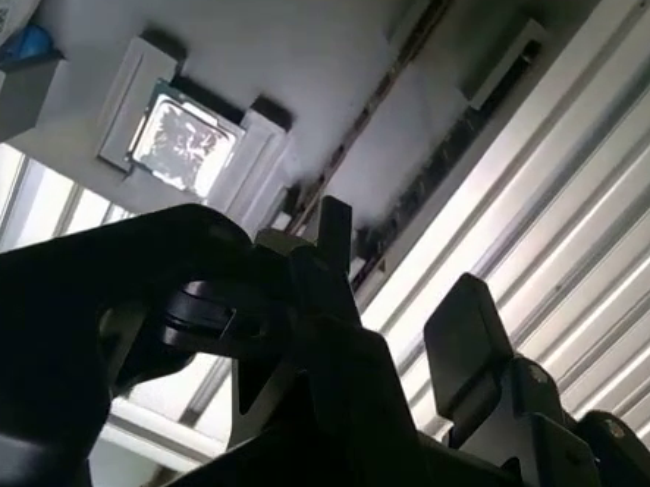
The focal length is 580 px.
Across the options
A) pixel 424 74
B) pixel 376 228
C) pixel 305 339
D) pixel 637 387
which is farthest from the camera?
pixel 637 387

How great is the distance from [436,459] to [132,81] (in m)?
0.197

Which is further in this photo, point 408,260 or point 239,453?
point 408,260

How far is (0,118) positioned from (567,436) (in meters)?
0.215

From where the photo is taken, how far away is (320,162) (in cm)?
24.7

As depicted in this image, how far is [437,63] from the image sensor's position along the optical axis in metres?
0.225

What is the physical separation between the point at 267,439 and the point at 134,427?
0.287m

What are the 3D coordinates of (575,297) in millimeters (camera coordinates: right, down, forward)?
(123, 26, 273)

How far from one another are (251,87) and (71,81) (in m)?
0.071

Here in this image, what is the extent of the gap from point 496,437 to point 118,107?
19.4cm

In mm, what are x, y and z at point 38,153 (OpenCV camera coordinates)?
(-120, -38, 257)

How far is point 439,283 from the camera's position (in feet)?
0.910

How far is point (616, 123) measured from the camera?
236 mm

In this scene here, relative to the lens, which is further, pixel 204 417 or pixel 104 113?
pixel 204 417

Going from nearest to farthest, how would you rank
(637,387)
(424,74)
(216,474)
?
(216,474) < (424,74) < (637,387)

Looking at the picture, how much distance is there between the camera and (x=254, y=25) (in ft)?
0.743

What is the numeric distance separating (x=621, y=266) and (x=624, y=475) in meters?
0.194

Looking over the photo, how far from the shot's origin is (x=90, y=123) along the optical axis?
249 mm

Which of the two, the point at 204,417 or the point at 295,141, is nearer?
the point at 295,141

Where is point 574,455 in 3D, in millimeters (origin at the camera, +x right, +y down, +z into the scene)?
(39, 33, 86)

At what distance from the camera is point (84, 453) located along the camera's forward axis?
0.067 m

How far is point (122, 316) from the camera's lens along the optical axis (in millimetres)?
87

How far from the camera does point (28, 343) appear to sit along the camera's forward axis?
0.073 metres
